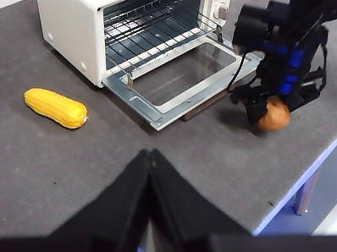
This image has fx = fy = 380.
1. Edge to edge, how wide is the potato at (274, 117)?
Around 4.1 centimeters across.
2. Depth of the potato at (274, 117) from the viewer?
Maybe 62.1 centimeters.
